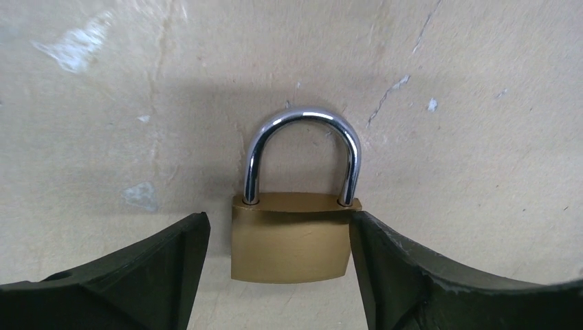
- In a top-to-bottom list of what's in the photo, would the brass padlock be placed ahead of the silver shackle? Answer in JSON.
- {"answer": "no"}
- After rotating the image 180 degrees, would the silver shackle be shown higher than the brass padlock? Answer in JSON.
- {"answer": "no"}
